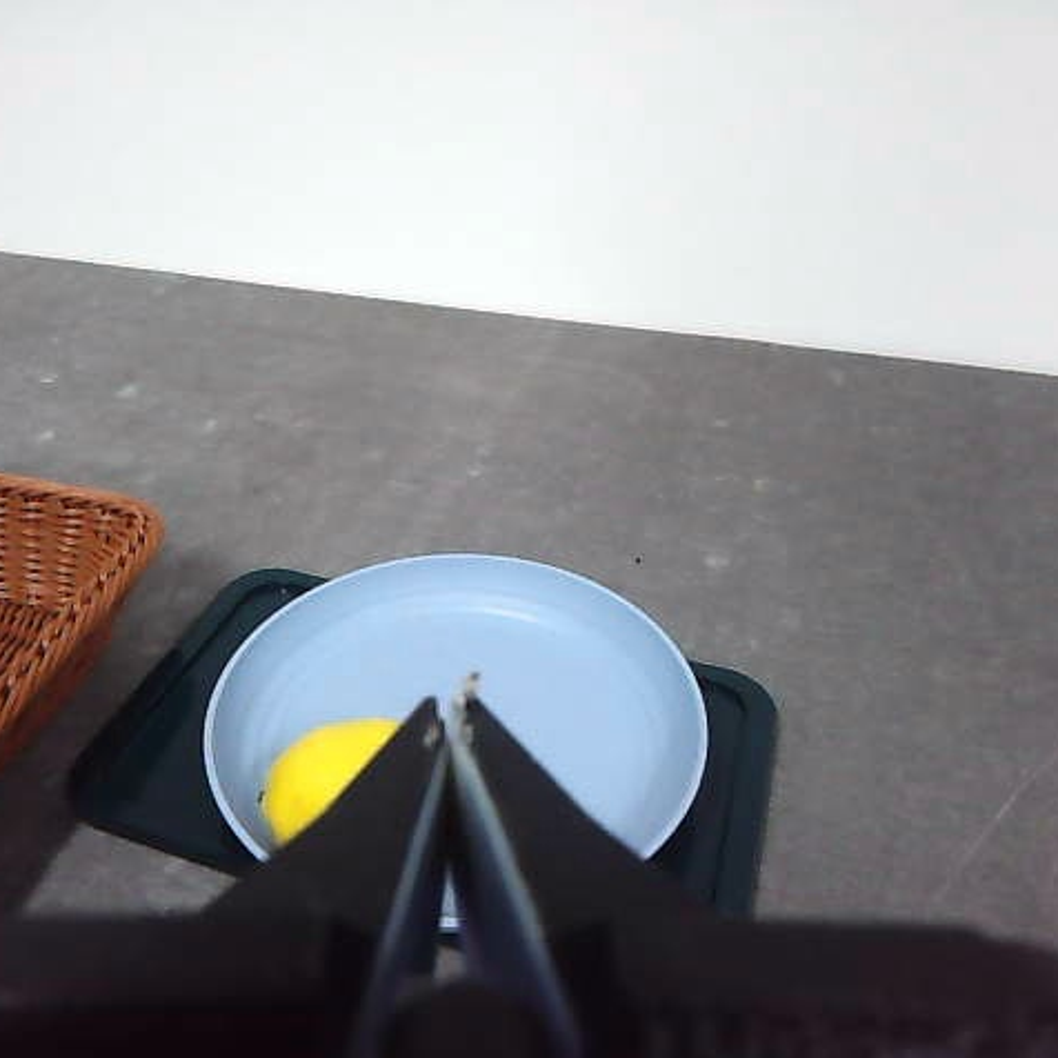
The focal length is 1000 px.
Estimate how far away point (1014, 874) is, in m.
0.373
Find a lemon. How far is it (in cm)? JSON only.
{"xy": [321, 765], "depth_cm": 34.7}
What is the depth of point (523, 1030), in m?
0.078
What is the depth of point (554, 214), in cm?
74.5
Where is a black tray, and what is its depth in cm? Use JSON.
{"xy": [136, 783], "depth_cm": 40.6}
